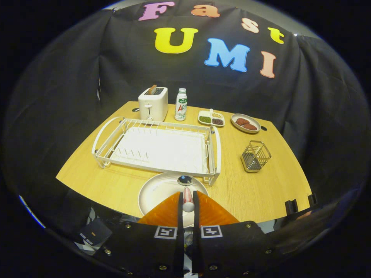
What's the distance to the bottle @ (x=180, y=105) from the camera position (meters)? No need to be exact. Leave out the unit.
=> 0.61
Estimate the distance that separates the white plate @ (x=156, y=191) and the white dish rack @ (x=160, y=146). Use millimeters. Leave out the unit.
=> 220
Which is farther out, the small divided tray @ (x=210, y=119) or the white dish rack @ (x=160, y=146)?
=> small divided tray
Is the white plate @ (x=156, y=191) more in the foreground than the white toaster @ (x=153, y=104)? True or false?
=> True.
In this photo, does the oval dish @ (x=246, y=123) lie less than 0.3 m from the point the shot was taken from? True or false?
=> False.
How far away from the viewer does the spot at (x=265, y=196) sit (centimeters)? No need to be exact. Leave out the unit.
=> 32
